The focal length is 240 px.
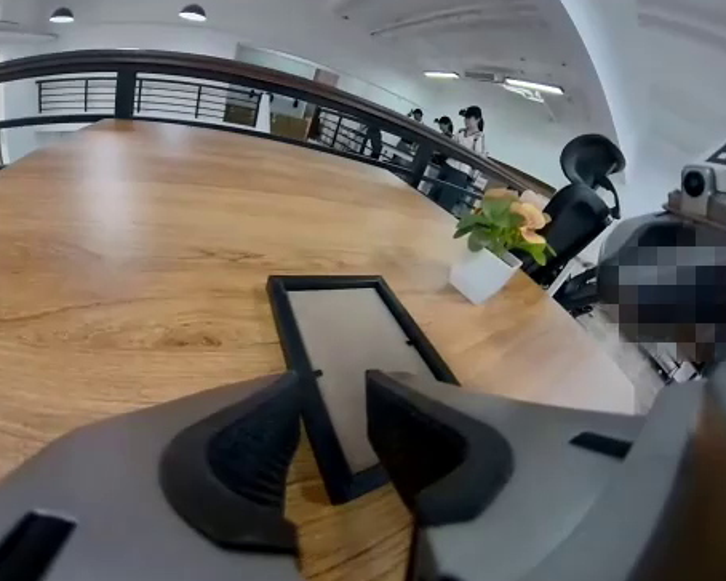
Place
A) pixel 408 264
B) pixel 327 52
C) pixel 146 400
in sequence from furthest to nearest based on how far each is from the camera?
pixel 327 52 → pixel 408 264 → pixel 146 400

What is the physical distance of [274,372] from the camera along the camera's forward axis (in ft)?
0.456

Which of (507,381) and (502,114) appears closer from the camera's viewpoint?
(507,381)

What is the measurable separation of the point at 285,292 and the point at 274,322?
0.081 feet

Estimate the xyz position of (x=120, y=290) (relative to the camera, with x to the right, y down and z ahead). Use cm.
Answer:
(-16.7, 0.6, 12.0)

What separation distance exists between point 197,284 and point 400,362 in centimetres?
16.4

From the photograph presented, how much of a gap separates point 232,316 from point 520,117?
19.321ft

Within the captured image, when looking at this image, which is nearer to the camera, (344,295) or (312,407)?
(312,407)

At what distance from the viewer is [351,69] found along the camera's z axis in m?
4.220

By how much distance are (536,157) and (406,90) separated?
3395 mm

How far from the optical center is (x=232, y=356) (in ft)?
0.438

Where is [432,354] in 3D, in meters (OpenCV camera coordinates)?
(0.055, 0.050, 0.188)

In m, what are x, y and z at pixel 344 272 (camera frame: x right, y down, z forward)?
(-0.019, -0.018, 0.246)

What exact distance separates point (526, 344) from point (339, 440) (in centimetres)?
27.5

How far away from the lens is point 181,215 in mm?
205

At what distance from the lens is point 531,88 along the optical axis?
122.32 inches

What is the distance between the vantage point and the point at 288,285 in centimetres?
18.3

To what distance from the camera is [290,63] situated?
3.998 metres

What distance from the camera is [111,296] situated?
11.3 cm

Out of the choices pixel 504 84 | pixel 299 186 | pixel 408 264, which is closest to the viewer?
pixel 408 264

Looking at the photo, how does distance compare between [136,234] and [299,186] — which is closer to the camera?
[136,234]

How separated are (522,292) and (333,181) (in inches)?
17.38

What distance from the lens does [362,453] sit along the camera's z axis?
4.85 inches
